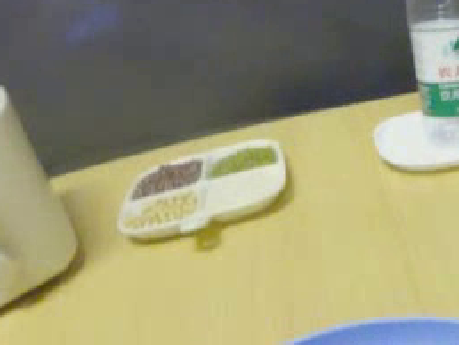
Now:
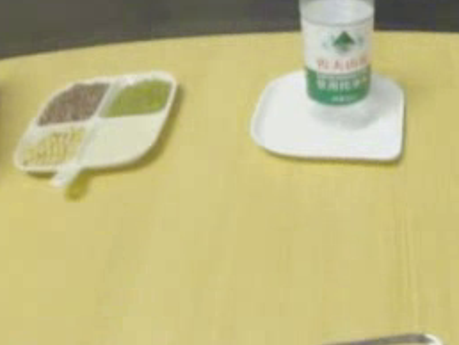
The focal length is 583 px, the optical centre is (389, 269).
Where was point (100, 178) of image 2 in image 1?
[230, 228]
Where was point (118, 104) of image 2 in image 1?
[221, 168]
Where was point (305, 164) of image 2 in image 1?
[451, 172]
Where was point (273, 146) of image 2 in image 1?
[412, 164]
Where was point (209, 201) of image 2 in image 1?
[373, 215]
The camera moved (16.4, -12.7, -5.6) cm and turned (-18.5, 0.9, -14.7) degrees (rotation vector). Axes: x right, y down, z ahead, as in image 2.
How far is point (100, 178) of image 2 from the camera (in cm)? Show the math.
In image 1: (230, 228)
Lens distortion: too large to triangulate
Estimated depth ~ 49.3 cm
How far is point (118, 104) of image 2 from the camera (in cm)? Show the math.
In image 1: (221, 168)
Lens distortion: too large to triangulate
Estimated depth ~ 53.5 cm
